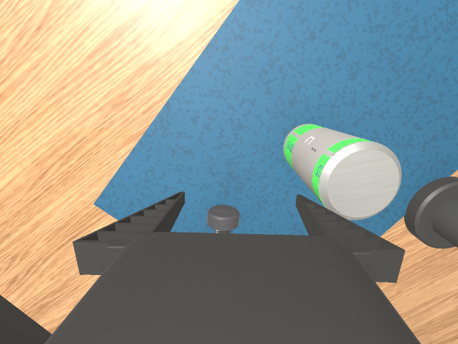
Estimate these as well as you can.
How much left-right adjustment before the fingers are lined up with the bolt?
A: 0.020 metres to the right
B: 0.020 metres to the left
-> B
Robot, is the can under 0.15 metres from your finger tips?
A: Yes
B: No
-> A
Operator check: pixel (x=103, y=57) left or right of TCP?
A: right
B: left
-> B
